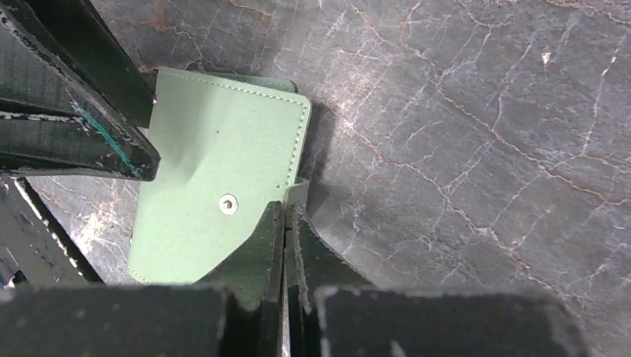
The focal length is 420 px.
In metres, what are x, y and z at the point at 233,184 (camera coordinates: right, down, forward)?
(-0.035, 0.002, 0.179)

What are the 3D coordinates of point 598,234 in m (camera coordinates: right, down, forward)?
(0.098, 0.019, 0.153)

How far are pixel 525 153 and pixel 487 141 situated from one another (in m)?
0.01

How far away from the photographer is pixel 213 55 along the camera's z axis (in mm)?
205

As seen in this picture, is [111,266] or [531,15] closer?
[531,15]

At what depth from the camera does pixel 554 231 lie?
15.8cm

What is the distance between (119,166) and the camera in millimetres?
164

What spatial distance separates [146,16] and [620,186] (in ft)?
0.74

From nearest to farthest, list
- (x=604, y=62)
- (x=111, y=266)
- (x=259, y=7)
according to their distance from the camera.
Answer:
1. (x=604, y=62)
2. (x=259, y=7)
3. (x=111, y=266)

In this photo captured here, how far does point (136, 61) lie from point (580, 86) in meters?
0.20

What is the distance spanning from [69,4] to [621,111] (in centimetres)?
21.8

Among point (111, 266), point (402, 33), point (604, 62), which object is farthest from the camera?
point (111, 266)

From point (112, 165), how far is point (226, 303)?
0.478 feet

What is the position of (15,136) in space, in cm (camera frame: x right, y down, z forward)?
(-10.8, -1.5, 14.4)

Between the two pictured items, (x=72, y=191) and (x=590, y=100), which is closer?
(x=590, y=100)

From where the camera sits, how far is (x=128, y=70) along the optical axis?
0.639ft

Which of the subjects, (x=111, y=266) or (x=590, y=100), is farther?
(x=111, y=266)

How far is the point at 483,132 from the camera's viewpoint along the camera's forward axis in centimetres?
16.4

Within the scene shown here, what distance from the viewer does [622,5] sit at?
14.8 cm

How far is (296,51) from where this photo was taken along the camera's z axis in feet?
0.62

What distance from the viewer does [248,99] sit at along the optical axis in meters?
0.17

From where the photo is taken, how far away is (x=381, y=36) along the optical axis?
176 mm

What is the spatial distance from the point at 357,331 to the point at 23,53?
0.15m
